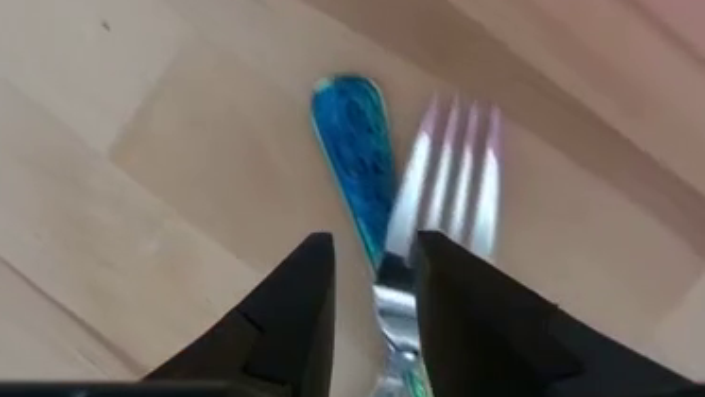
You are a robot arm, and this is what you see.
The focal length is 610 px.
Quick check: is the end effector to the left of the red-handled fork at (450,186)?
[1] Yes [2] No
1
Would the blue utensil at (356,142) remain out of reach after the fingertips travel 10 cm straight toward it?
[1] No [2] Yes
1
